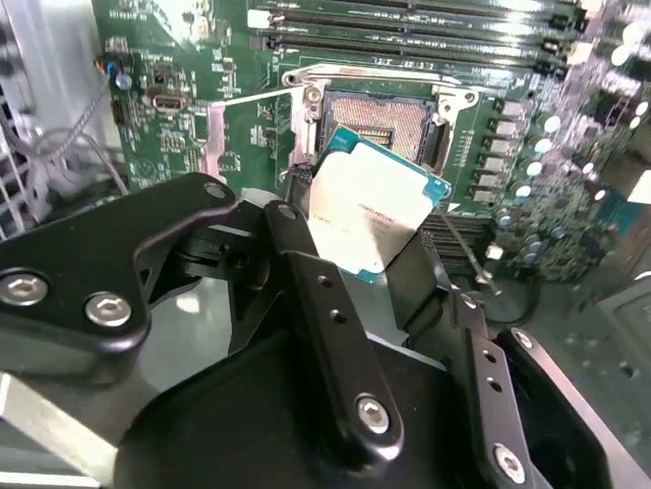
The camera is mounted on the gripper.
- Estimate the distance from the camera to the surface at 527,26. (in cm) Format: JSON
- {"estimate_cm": 19.0}
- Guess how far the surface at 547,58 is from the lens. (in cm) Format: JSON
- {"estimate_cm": 19.5}
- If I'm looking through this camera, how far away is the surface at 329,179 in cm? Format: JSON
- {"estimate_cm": 14.3}
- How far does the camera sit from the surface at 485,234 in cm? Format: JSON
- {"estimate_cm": 25.1}
